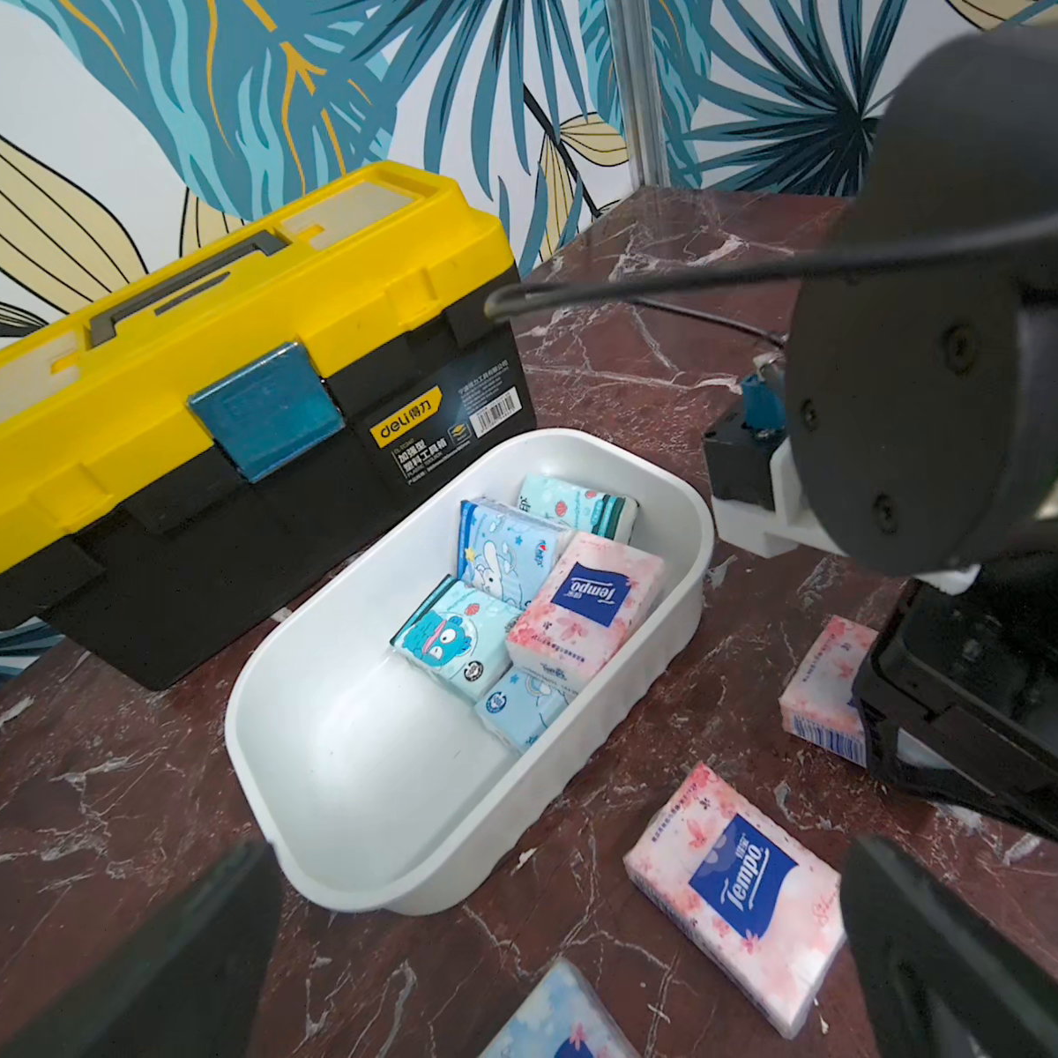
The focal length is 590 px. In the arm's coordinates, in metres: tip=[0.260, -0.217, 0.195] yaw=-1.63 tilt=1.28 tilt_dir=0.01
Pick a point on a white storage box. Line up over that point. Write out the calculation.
White storage box: pixel (392, 799)
Where the gripper would land: (674, 1041)
Gap right in the image: about -0.133 m
Gap up in the image: about 0.095 m
Image right, in the arm's axes = (cos(yaw), sin(yaw)) = (cos(-1.63), sin(-1.63)) = (-0.059, -0.998)
Image up, in the arm's axes = (-sin(yaw), cos(yaw)) = (0.998, -0.059)
Move = gap right * image right + gap up * image up = -0.133 * (-0.059, -0.998) + 0.095 * (0.998, -0.059) = (0.103, 0.127) m
Target = tip + move = (0.260, -0.217) + (0.103, 0.127) = (0.363, -0.090) m
Distance to move = sqrt(0.103^2 + 0.127^2) = 0.164 m
Already lined up (within 0.02 m)? 0.164 >= 0.02, so no
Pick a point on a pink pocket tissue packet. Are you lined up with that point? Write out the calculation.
Pink pocket tissue packet: pixel (745, 890)
Where the gripper would land: (674, 1041)
Gap right in the image: about 0.035 m
Gap up in the image: about 0.037 m
Image right, in the arm's axes = (cos(yaw), sin(yaw)) = (cos(-1.63), sin(-1.63)) = (-0.059, -0.998)
Image up, in the arm's axes = (-sin(yaw), cos(yaw)) = (0.998, -0.059)
Move = gap right * image right + gap up * image up = 0.035 * (-0.059, -0.998) + 0.037 * (0.998, -0.059) = (0.035, -0.037) m
Target = tip + move = (0.260, -0.217) + (0.035, -0.037) = (0.295, -0.254) m
Distance to move = sqrt(0.035^2 + (-0.037)^2) = 0.051 m
Lined up (within 0.02 m)? 0.051 >= 0.02, so no
